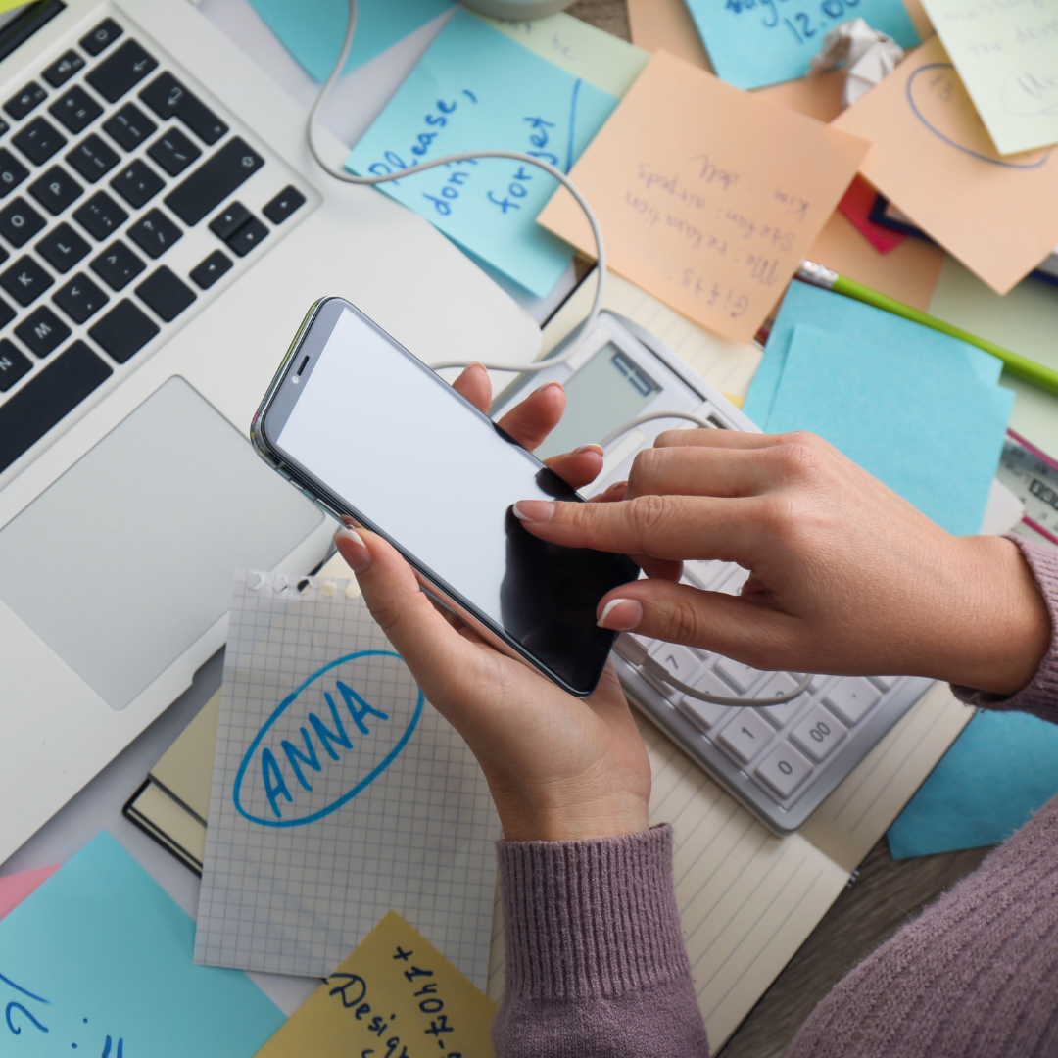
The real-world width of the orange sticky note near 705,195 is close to 8.8 cm.
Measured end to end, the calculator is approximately 17.1 cm.
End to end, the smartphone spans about 12.9 cm.
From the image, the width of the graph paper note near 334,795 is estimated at 11.4 cm.
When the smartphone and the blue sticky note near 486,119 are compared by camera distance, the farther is the blue sticky note.
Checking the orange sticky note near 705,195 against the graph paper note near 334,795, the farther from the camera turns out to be the orange sticky note.
